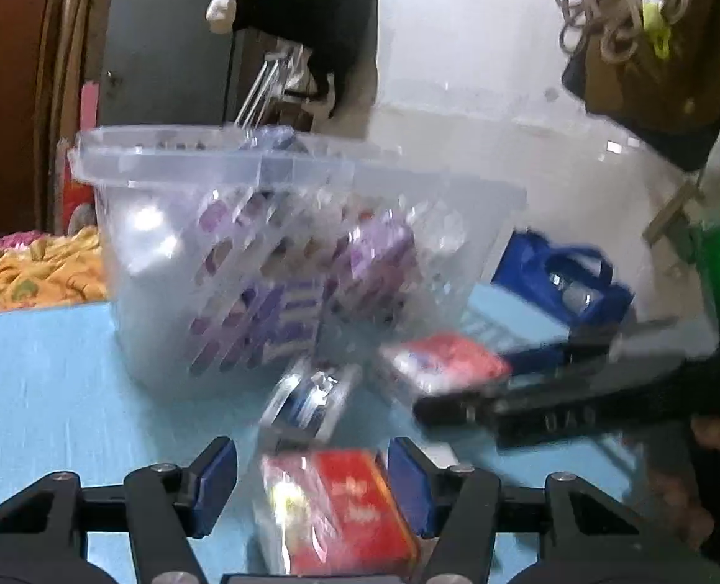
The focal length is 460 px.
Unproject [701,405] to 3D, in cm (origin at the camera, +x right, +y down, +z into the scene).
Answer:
(14.3, 4.1, 14.8)

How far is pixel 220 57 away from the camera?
2.39m

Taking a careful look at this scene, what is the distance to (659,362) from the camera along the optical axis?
6.50 inches

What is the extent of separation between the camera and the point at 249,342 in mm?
235

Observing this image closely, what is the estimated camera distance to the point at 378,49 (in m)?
1.28

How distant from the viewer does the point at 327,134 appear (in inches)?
60.49

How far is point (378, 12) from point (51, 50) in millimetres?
1704

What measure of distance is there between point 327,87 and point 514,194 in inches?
48.46

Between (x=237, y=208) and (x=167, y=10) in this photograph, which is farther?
(x=167, y=10)

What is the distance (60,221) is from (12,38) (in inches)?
40.48

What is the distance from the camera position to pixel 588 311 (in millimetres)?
655

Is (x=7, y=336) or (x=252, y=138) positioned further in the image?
(x=252, y=138)

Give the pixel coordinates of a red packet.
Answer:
[343,512]

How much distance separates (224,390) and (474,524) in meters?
0.19

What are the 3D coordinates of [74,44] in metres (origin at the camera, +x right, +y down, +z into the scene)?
(-1.480, -1.408, 1.904)

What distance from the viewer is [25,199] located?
5.888 feet

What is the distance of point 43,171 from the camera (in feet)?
6.22

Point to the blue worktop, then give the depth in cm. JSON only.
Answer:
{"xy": [0, 398], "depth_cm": 18.6}

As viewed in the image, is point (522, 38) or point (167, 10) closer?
point (522, 38)
